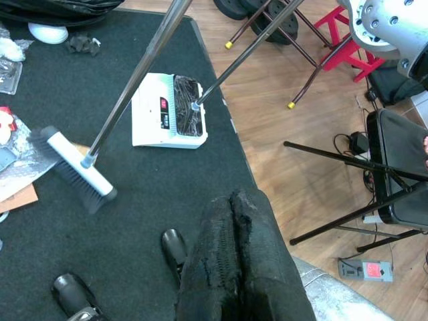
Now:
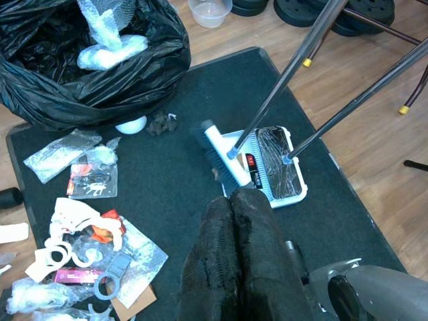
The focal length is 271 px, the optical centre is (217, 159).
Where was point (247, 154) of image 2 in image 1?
[161, 98]
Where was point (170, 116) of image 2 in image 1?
[94, 40]
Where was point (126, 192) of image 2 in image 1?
[27, 95]
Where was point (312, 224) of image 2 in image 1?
[205, 169]
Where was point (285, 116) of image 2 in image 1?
[202, 78]
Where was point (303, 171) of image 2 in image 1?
[207, 123]
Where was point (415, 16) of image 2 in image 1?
[311, 45]
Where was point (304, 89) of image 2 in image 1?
[221, 65]
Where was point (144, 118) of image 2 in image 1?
[65, 30]
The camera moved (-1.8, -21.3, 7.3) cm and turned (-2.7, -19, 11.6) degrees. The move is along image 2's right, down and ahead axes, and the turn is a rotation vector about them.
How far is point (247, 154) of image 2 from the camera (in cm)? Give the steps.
Match in image 1: (161, 98)
Lens distortion: small
Without the rotation = (161, 98) rotated by (2.7, 19, -11.6) degrees = (239, 89)
Parallax in y = 89 - 154 = -65 px
Pixels from centre = 89 - 159 = -70 px
Depth = (focal length × move down - pixels from centre × move ahead) / parallax = (271 × (-21.3) - (-70) × 7.3) / (-65) = (-5772.3 - (-511)) / (-65) = -5261.3 / (-65) = 80.9 cm
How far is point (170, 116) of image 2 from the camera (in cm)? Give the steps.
Match in image 1: (94, 40)
Lens distortion: small
Without the rotation = (94, 40) rotated by (2.7, 19, -11.6) degrees = (169, 54)
Parallax in y = 54 - 116 = -62 px
Pixels from centre = 54 - 159 = -105 px
Depth = (focal length × move down - pixels from centre × move ahead) / parallax = (271 × (-21.3) - (-105) × 7.3) / (-62) = (-5772.3 - (-766.5)) / (-62) = -5005.8 / (-62) = 80.7 cm
